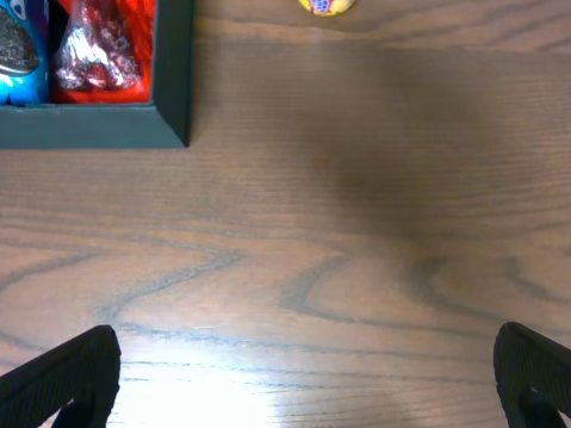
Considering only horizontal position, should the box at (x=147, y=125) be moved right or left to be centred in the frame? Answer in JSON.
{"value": "right"}

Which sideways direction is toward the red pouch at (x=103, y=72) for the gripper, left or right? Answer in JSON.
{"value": "left"}

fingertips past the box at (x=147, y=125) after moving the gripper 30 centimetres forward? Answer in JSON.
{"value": true}

